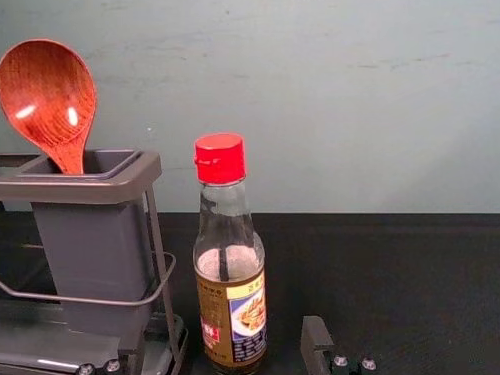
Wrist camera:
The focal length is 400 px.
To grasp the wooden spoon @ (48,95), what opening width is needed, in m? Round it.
about 0.07 m
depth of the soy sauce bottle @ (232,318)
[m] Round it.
about 0.26 m
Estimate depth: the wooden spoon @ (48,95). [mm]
about 259 mm
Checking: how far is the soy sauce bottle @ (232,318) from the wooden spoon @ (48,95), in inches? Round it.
about 8 in
